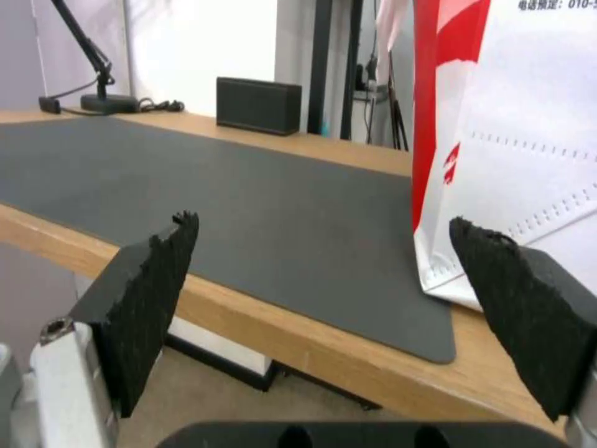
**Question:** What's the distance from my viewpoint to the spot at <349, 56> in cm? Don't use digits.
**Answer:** one hundred thirty-seven centimetres

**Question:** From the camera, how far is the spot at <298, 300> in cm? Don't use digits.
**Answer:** twenty-five centimetres

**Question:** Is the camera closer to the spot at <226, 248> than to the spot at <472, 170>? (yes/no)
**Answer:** no

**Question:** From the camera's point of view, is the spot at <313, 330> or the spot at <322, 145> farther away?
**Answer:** the spot at <322, 145>

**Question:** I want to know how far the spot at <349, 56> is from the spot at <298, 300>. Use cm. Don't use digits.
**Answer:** one hundred thirty centimetres

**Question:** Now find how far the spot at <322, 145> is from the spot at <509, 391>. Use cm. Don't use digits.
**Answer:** sixty centimetres

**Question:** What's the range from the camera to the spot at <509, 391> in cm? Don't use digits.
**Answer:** twenty centimetres

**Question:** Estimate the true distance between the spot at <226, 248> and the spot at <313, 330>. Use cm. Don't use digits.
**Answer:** twelve centimetres

